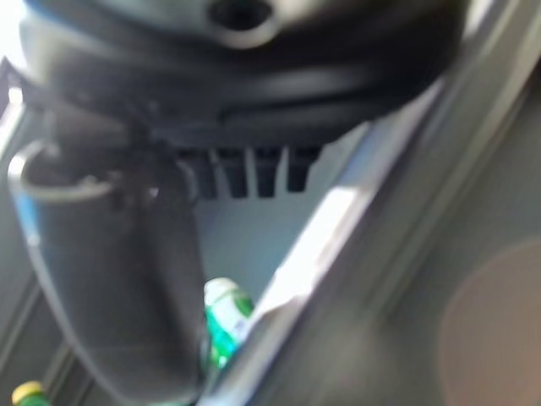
measured depth of pixel x=336, y=81:
0.050 m
pixel x=319, y=96 depth from viewpoint:
0.052 m
distance from camera to pixel x=477, y=52:
0.090 m
farther target (pixel x=271, y=156, pixel x=127, y=150):
pixel x=271, y=156
